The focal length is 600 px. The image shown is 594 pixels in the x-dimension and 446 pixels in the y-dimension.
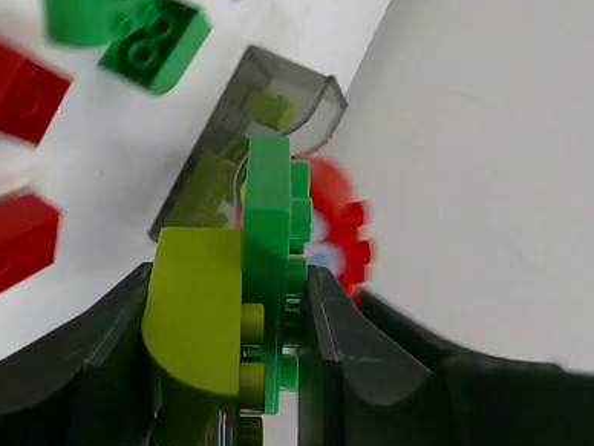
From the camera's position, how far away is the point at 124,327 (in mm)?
104

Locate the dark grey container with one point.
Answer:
[242,137]

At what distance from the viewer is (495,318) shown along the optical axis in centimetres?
75.1

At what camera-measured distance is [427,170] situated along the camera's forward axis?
0.757 metres

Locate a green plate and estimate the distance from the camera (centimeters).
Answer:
(271, 241), 12.2 centimeters

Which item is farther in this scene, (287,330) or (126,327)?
(287,330)

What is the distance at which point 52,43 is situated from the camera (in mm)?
240

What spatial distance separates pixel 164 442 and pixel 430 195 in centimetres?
67.4

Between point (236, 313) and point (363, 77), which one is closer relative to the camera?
point (236, 313)

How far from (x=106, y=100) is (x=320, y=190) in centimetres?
14.4

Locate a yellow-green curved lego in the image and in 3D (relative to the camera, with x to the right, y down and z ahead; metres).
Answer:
(195,299), at (-0.020, 0.015, 0.118)

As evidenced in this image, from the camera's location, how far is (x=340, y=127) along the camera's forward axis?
786mm

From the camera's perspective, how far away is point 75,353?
8.8 cm

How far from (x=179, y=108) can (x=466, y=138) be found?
463 mm

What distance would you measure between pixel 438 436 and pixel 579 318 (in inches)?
30.11

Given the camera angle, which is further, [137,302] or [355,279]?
[355,279]

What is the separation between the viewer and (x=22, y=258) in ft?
0.841

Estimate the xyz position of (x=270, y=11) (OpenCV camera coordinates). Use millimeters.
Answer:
(-19, -147, 417)

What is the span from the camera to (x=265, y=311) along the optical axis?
0.129 m

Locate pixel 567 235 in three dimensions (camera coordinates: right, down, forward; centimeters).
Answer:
(30.8, 1.4, 71.8)
